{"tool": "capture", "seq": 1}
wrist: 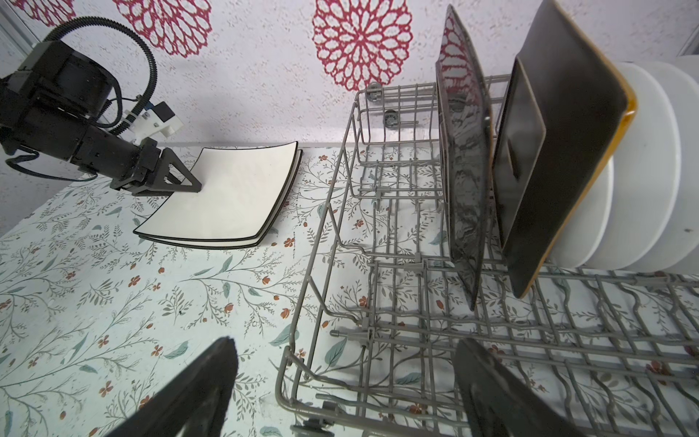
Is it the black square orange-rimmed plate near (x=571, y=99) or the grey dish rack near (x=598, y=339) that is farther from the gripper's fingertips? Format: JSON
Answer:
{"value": "grey dish rack"}
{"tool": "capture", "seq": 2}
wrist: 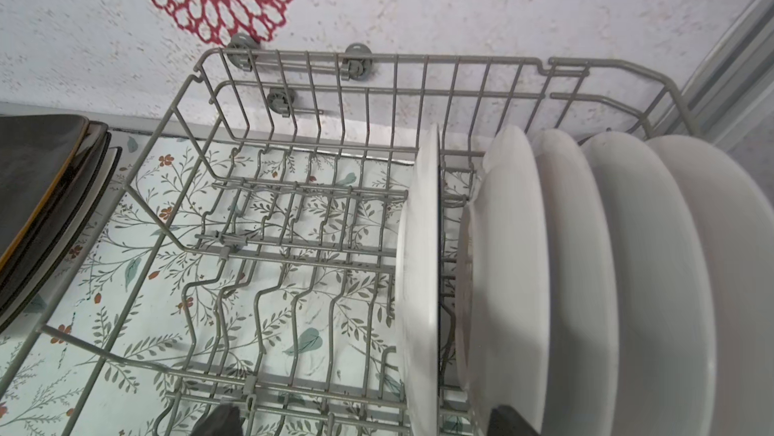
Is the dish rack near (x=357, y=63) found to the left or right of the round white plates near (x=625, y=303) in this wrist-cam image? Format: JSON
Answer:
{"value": "left"}
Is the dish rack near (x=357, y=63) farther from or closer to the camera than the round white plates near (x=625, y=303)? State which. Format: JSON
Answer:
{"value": "farther"}
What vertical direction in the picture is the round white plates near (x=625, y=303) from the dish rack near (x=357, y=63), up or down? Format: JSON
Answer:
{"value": "down"}
